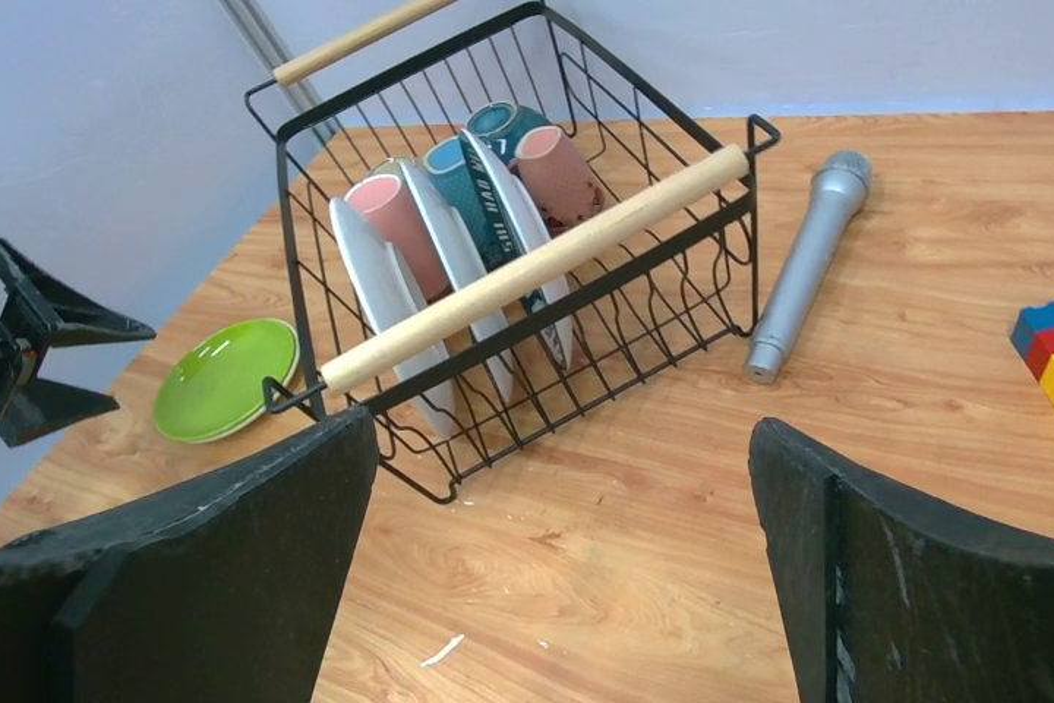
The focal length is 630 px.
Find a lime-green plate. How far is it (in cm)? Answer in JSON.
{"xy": [210, 396], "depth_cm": 63.9}
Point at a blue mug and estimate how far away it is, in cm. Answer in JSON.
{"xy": [502, 120], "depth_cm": 64.4}
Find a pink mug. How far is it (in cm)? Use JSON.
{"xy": [382, 198], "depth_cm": 54.5}
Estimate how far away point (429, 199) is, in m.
0.422
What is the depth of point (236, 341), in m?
0.675
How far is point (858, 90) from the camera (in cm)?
62.9
